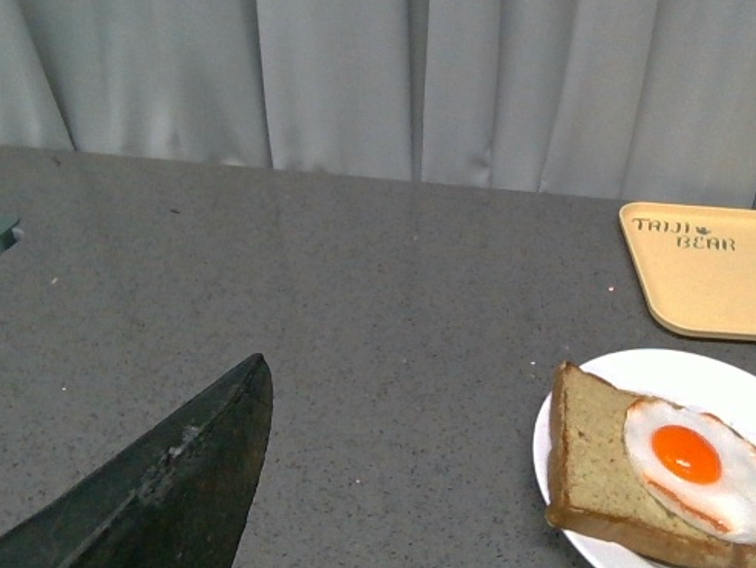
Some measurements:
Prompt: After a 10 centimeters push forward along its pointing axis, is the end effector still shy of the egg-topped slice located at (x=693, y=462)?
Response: yes

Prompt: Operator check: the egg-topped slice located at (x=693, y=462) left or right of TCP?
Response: right

